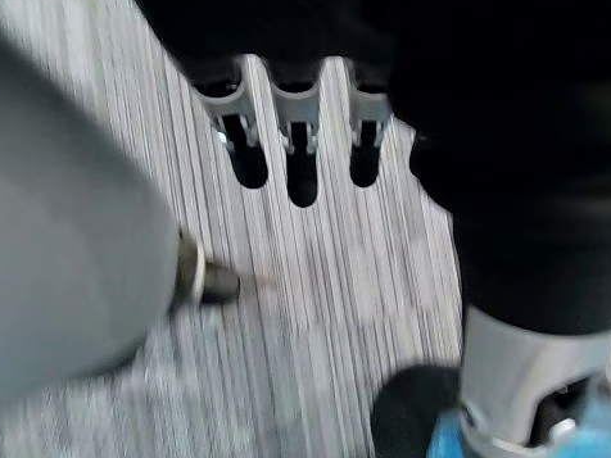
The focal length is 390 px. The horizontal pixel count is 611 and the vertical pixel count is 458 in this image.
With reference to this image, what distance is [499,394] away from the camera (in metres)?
0.06

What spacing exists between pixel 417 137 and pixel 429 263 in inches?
21.73

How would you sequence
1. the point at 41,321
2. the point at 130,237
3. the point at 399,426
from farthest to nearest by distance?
the point at 399,426
the point at 130,237
the point at 41,321

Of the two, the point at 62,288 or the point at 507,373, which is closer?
the point at 507,373

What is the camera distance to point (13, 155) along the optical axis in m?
0.09

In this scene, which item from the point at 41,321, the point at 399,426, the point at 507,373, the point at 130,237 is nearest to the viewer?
the point at 507,373

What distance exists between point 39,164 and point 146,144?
0.44m

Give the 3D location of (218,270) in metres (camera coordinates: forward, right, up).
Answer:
(0.468, -0.101, -0.049)

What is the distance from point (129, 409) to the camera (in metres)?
0.45

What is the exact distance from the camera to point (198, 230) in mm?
499

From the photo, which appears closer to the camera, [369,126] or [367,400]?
[369,126]

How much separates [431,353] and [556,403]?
53.9 centimetres

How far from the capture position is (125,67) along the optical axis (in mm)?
512

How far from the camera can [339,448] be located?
0.50 meters

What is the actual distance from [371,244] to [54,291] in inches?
19.08

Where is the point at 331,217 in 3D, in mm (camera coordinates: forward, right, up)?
(550, 38, 16)

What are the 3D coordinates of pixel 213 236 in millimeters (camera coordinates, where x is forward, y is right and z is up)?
(502, -114, -11)

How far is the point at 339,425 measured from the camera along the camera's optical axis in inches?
19.81

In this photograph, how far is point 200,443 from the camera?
46.2 centimetres

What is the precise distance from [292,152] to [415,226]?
45.9 cm

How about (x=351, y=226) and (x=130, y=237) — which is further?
(x=351, y=226)

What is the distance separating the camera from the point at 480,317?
0.06 m

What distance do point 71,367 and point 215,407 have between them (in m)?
0.40
